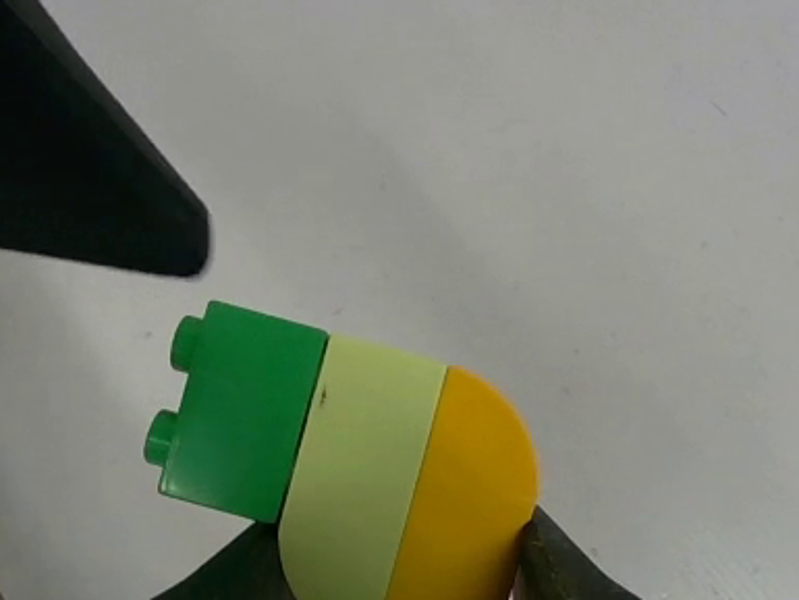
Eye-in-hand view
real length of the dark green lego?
~0.031 m
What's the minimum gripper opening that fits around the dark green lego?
~0.019 m
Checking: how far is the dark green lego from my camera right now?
~0.129 m
